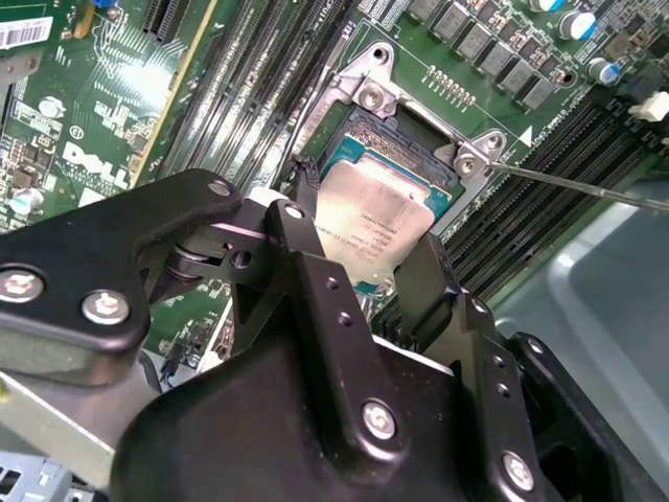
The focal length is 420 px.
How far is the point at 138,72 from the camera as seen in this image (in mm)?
150

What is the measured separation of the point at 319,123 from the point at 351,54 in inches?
1.07

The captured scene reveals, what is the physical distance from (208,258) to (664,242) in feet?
0.547

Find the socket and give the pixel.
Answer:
(417, 144)

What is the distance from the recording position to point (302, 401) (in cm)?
6.9

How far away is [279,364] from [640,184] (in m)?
0.178

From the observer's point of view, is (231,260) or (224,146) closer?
(231,260)

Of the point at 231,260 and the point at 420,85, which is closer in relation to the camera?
the point at 231,260

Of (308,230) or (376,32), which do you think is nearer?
(308,230)

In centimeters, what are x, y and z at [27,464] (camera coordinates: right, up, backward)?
(-15.9, -11.3, -21.4)

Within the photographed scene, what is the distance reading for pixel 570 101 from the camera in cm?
15.5

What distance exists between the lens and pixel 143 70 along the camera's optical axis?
5.89 inches

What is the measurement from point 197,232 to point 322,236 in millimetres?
60

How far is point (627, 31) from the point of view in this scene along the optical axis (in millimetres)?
142

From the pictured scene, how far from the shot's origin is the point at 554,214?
178mm

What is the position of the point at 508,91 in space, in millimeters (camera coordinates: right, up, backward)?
(65, 58, -152)

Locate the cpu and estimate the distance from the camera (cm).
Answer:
[384,214], 15.0 cm

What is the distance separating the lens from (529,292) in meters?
0.198

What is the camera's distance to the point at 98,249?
0.236ft
